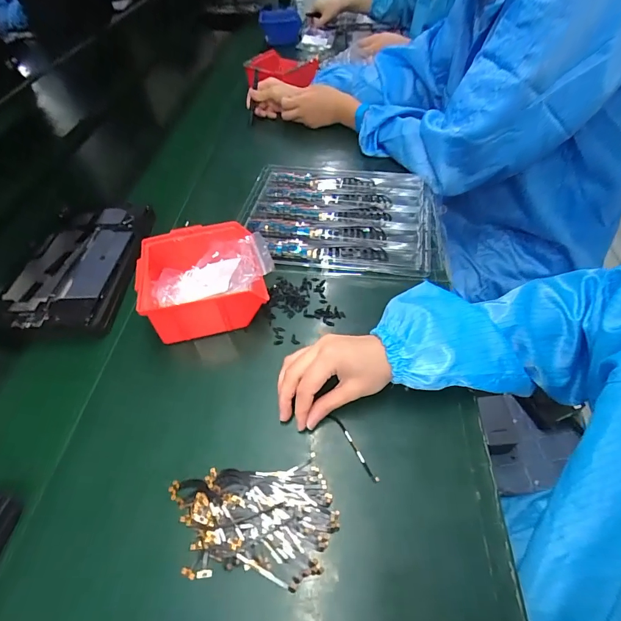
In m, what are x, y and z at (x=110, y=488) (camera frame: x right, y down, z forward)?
(-0.179, 0.160, 0.333)

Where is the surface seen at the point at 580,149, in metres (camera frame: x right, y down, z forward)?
(0.407, -0.243, 0.561)

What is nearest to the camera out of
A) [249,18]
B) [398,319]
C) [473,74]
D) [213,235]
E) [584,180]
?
[398,319]

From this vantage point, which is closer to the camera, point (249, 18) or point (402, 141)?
point (402, 141)

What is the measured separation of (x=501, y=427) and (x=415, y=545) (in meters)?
0.328

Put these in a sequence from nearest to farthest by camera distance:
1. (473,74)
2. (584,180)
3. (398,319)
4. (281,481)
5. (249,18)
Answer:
(281,481)
(398,319)
(473,74)
(584,180)
(249,18)

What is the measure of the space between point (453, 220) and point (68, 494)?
79.3 centimetres

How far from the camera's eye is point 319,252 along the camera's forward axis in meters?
0.491

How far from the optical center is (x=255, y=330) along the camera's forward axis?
1.428 ft

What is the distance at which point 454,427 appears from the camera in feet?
1.132

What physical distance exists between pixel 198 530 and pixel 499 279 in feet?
2.201

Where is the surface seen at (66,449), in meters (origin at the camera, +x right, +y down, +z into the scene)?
(-0.228, 0.131, 0.349)

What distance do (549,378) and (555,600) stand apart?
0.189m

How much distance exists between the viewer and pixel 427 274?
46.6 cm

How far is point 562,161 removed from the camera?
57.9 centimetres

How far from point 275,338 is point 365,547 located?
21.8 centimetres

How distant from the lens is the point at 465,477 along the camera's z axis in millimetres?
317

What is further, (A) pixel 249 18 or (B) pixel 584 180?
(A) pixel 249 18

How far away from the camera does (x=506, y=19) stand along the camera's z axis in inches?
18.40

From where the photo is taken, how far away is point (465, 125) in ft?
1.717

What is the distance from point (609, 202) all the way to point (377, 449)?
639 mm

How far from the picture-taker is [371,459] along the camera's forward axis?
33.2cm
